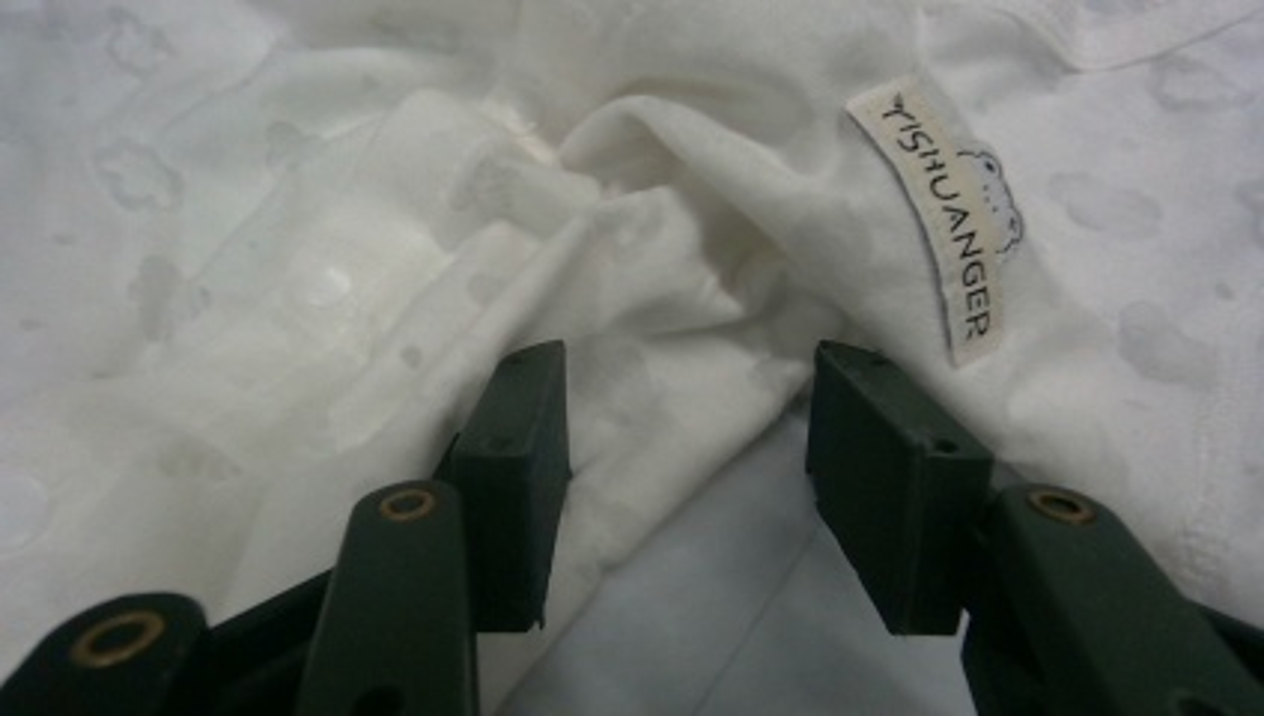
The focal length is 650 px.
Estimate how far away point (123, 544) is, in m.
0.105
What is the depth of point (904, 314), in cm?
8.0
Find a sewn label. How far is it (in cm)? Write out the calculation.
Position in the image: (946, 225)
Opposite edges: (899, 81), (1000, 320)
Size in pixels = √((1000 − 899)² + (320 − 81)²) = 259 px
Real size ≈ 3.2 cm
Depth = focal length × real size / size in pixels = 650 × 3.2 / 259 = 8.0 cm
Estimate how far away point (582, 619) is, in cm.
10.0
